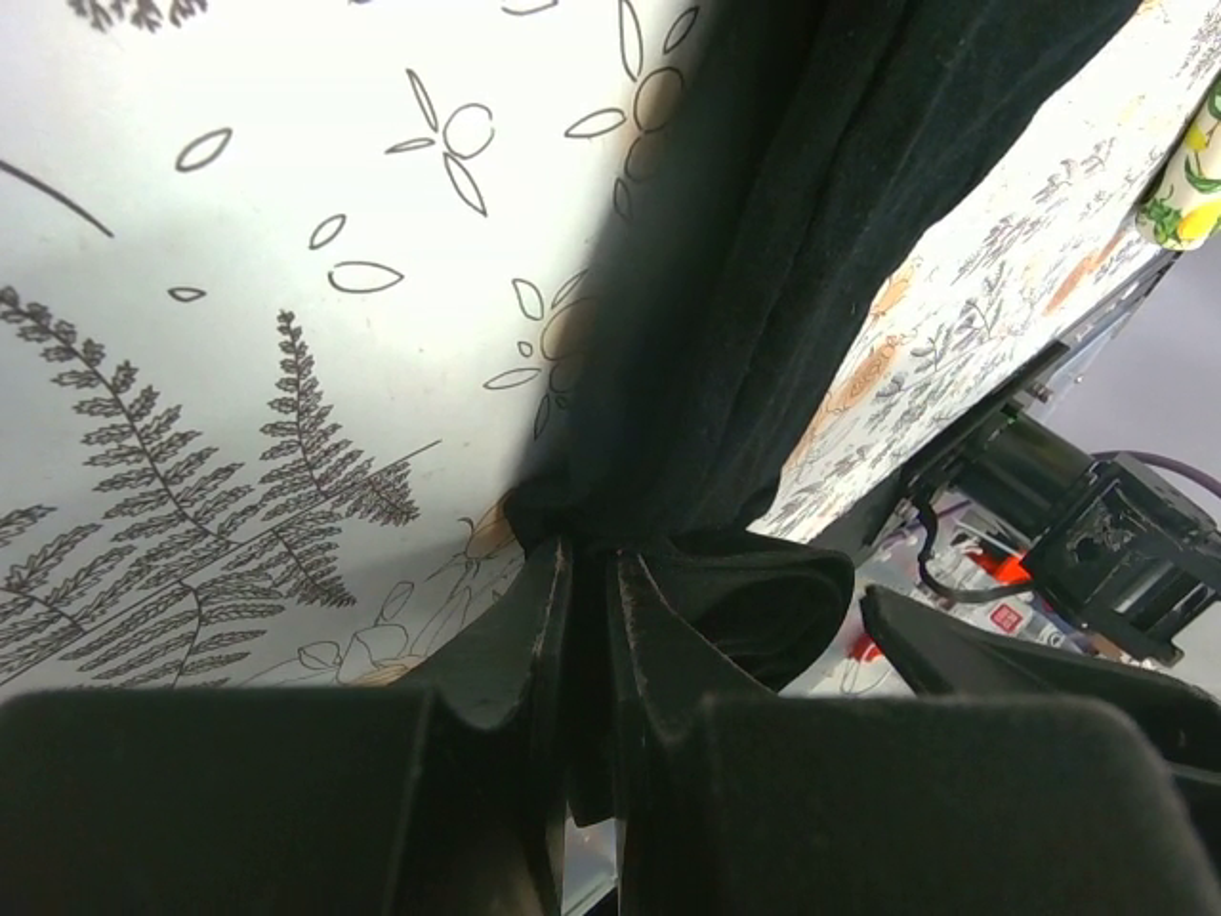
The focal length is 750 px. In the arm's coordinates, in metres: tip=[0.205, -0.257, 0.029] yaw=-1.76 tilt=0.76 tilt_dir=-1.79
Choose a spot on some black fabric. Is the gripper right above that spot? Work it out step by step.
Black fabric: at (836, 123)
Going straight down, the gripper lands at: (588, 555)
Gap right in the picture ≈ 0.050 m
Gap up in the picture ≈ 0.072 m
Picture right, in the arm's axes = (cos(yaw), sin(yaw)) = (cos(-1.76), sin(-1.76)) = (-0.188, -0.982)
Picture up, in the arm's axes = (-sin(yaw), cos(yaw)) = (0.982, -0.188)
Move = gap right · picture right + gap up · picture up = 0.050 · (-0.188, -0.982) + 0.072 · (0.982, -0.188) = (0.061, -0.063) m
Target = tip + move = (0.205, -0.257) + (0.061, -0.063) = (0.266, -0.320) m
Distance to move = √(0.061² + (-0.063)²) = 0.088 m
Lined up (within 0.02 m)? 0.088 ≥ 0.02, so no
